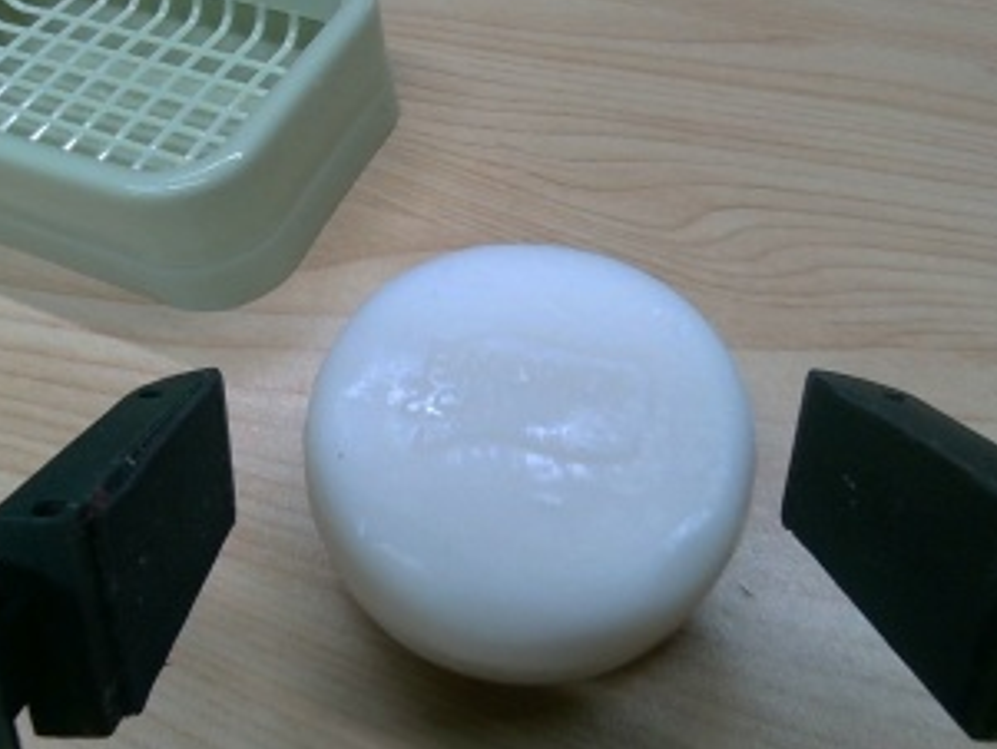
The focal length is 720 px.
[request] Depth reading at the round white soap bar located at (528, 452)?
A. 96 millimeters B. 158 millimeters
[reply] A
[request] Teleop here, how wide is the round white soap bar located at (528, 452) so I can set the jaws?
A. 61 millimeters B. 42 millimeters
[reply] A
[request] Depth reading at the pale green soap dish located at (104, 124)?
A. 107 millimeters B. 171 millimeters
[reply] B
